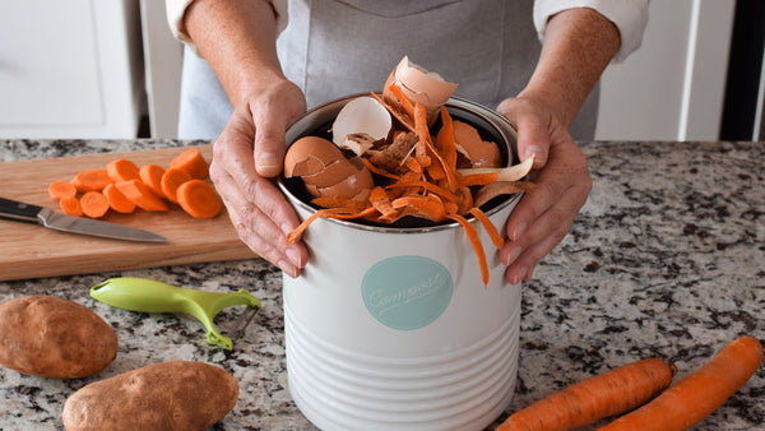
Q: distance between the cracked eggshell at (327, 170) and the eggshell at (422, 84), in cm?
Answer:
9.1 cm
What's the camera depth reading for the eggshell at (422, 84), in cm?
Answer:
92.2 cm
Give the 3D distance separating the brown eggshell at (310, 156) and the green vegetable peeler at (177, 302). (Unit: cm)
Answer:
27.3 cm
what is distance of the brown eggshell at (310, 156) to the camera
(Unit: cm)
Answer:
89.8 cm
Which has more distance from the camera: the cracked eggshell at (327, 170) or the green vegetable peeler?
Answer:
the green vegetable peeler
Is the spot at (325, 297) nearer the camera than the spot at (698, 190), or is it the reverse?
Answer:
the spot at (325, 297)
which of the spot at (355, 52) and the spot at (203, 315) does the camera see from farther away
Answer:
the spot at (355, 52)
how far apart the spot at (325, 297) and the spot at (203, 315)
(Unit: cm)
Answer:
19.9 cm
